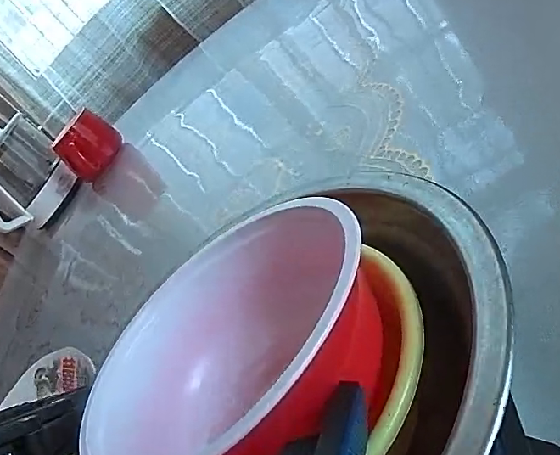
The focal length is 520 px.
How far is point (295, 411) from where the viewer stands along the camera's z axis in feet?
0.362

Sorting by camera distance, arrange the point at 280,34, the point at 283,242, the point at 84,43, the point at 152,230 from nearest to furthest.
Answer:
the point at 283,242 < the point at 152,230 < the point at 280,34 < the point at 84,43

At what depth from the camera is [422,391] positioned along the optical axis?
0.117 meters

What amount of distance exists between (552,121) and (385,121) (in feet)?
0.372

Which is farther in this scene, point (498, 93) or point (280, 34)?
point (280, 34)

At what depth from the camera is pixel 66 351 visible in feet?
1.011

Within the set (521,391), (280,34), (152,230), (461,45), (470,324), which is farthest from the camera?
(280,34)

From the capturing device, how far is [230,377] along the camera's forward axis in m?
0.201

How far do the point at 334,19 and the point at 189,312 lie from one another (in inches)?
15.54

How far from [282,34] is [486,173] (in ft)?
1.407

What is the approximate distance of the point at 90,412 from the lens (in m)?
0.169

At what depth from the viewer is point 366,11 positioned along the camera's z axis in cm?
46.6

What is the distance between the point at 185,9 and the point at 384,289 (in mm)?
1140

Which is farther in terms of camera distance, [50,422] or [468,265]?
[50,422]

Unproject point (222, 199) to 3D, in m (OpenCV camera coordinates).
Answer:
(-0.044, -0.022, 0.399)

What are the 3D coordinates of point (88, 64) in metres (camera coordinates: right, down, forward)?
(-0.485, -0.391, 1.179)

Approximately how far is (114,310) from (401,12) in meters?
0.345

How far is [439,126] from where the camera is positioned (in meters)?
0.272

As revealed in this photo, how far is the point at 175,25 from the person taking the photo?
1.155 metres

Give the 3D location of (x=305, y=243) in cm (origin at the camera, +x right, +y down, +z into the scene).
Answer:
(0.8, 0.5, 17.5)

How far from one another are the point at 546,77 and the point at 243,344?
7.80 inches

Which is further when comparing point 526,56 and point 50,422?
point 526,56

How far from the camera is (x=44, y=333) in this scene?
1.750 feet
